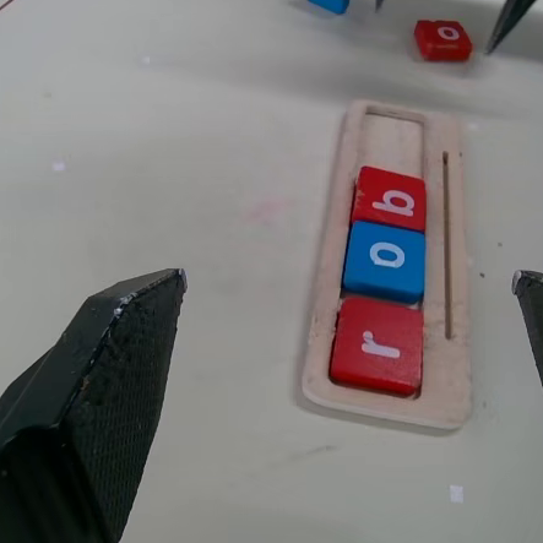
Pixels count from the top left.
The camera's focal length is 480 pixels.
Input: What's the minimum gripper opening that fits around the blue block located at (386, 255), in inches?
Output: Roughly 1.1in.
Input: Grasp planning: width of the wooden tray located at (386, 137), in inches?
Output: Roughly 2.2in.
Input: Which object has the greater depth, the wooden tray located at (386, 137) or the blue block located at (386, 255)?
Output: The wooden tray.
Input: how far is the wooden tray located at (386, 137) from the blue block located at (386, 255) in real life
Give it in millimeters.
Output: Roughly 76mm.
